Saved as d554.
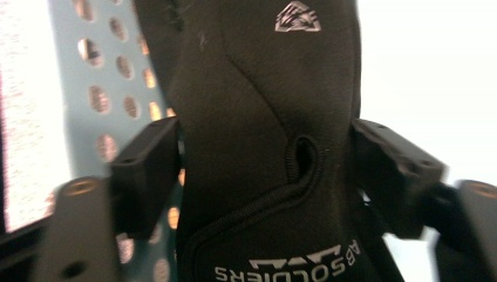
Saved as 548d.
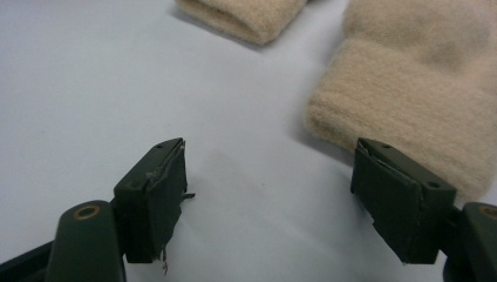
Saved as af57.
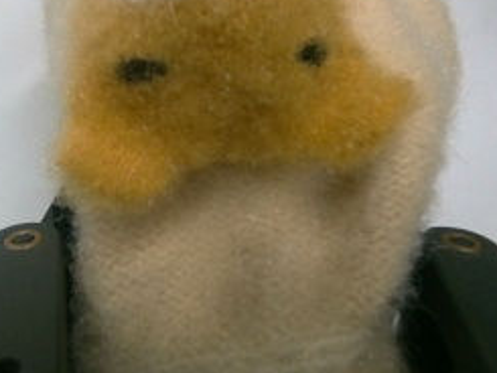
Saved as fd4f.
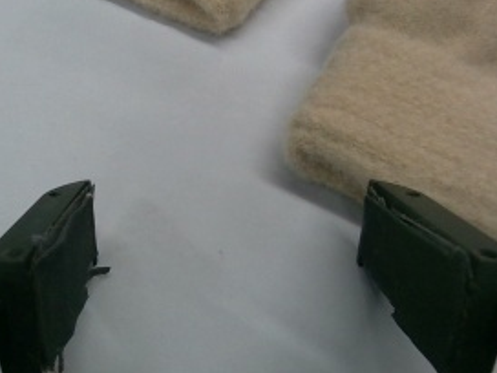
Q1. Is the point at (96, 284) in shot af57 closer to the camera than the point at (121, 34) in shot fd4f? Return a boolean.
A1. true

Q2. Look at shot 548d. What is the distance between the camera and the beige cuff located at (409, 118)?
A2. about 10.1 cm

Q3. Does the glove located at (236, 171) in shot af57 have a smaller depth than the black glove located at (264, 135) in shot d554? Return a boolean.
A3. true

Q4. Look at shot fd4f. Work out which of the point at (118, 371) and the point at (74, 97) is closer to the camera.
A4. the point at (118, 371)

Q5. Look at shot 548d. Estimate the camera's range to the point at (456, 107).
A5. about 10.3 cm

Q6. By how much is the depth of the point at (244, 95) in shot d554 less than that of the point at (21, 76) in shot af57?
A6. 7.7 cm

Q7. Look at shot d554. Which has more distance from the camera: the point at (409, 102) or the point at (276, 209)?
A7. the point at (409, 102)

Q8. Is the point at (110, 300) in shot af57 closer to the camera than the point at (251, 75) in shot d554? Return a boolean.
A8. true

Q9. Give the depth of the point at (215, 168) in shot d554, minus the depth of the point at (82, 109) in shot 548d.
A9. -3.7 cm

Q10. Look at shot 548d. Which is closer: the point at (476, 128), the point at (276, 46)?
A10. the point at (476, 128)

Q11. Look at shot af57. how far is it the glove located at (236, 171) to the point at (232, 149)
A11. about 0.4 cm

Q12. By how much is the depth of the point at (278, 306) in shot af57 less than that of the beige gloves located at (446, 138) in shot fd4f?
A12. 3.8 cm

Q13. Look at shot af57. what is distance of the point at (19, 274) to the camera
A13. about 6.7 cm

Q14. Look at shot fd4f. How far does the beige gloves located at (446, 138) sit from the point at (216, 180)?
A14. about 6.2 cm

